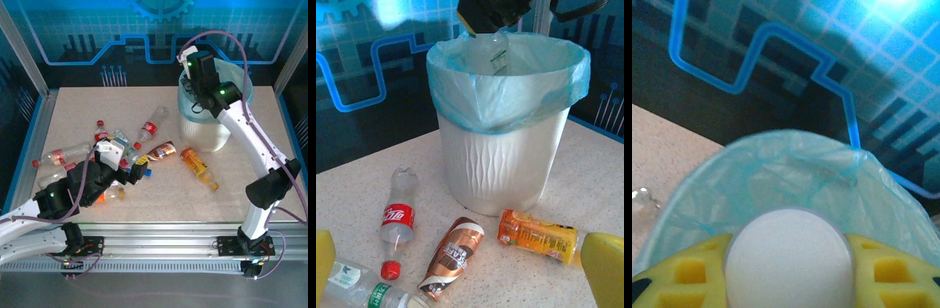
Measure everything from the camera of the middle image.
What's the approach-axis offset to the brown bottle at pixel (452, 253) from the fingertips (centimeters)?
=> About 21.0 centimeters.
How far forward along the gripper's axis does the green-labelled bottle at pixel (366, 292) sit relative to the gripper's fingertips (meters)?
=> About 0.159 meters.
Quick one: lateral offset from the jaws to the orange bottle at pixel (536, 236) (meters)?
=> Right 0.132 meters.
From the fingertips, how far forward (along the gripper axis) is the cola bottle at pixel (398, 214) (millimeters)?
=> About 284 millimeters.
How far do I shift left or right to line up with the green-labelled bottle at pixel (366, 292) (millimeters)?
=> Left 130 millimeters.
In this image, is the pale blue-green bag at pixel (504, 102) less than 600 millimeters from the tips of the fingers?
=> Yes.
